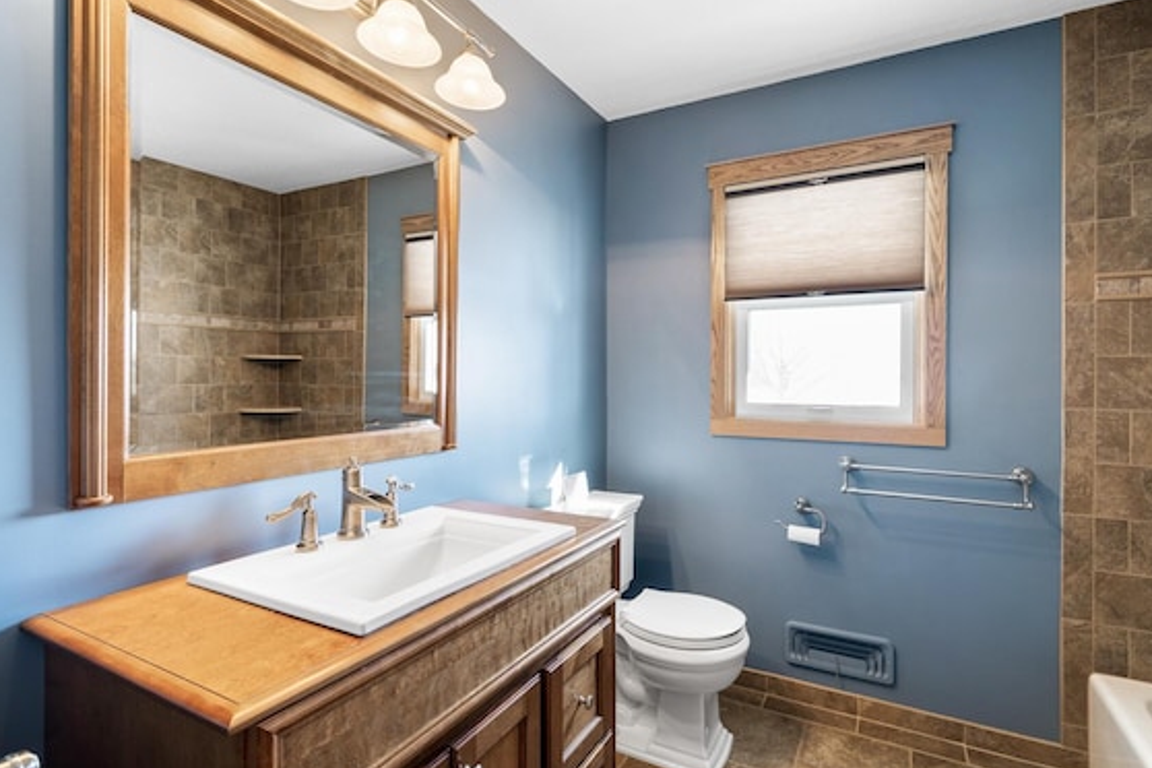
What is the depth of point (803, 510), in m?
2.336
